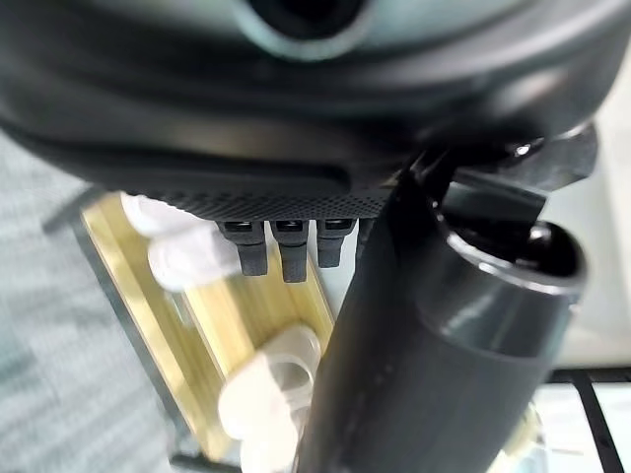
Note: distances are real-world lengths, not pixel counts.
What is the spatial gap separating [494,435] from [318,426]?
4.5 cm

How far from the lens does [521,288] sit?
0.050 m

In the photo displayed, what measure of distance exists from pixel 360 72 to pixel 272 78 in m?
0.013

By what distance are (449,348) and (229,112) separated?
57mm

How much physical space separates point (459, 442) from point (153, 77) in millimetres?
87

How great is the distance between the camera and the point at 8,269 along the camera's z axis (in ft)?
1.629

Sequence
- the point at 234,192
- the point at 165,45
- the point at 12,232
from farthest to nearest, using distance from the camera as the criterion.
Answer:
1. the point at 12,232
2. the point at 234,192
3. the point at 165,45

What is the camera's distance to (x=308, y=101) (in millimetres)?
47

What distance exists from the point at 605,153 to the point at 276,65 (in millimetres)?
514

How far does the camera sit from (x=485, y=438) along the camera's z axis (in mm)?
62

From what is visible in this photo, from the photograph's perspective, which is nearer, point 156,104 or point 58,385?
point 156,104

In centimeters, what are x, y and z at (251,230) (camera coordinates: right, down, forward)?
(-3.5, -0.8, 13.3)

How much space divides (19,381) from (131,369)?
0.585 ft

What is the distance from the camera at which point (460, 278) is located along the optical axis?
52 millimetres

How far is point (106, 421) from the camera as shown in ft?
1.924

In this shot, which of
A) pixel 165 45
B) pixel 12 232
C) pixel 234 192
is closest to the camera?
pixel 165 45

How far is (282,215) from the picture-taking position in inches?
3.77

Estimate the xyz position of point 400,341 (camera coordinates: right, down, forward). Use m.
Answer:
(0.014, 0.019, 0.061)

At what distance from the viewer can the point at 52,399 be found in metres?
0.521

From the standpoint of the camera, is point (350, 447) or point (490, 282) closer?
point (490, 282)

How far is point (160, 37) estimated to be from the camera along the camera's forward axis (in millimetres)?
40

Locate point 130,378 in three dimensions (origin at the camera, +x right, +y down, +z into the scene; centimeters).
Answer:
(-42.2, 27.4, 63.1)

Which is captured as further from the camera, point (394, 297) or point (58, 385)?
point (58, 385)
